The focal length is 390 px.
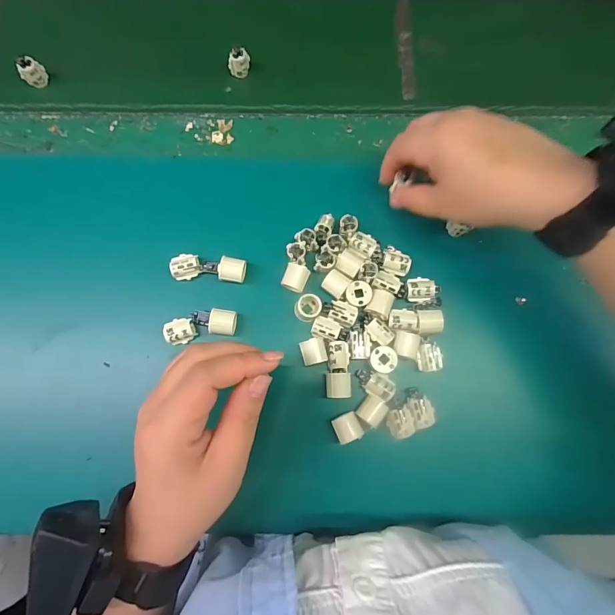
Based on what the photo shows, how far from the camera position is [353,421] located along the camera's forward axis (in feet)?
0.960

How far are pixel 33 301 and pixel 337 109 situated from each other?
0.347 m

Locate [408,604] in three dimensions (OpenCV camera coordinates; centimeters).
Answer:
(4.8, 14.2, 18.9)

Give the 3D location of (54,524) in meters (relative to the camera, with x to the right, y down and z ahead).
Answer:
(-0.127, 0.109, 0.198)

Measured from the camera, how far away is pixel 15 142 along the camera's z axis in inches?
13.84

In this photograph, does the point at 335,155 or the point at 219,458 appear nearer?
the point at 219,458

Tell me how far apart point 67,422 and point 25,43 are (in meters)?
0.374

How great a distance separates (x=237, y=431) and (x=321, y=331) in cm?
11.4

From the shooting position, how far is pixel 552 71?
1.696 ft

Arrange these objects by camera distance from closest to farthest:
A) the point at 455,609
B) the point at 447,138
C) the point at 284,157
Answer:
the point at 455,609 → the point at 447,138 → the point at 284,157

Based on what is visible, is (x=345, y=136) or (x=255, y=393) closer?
(x=255, y=393)

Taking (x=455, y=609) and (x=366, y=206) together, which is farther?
(x=366, y=206)

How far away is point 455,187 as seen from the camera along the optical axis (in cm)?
25.9

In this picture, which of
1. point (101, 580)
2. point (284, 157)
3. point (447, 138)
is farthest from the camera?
point (284, 157)

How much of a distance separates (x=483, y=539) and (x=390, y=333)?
143 mm

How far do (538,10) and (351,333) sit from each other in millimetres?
533

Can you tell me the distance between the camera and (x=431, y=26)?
59.0 cm

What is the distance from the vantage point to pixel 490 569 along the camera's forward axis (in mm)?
193

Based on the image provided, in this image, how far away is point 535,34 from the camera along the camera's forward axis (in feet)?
1.723

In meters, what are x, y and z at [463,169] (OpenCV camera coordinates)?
(0.099, -0.088, 0.251)

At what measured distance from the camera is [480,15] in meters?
0.556

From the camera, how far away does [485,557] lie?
20.5cm

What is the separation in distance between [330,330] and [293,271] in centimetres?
5.5
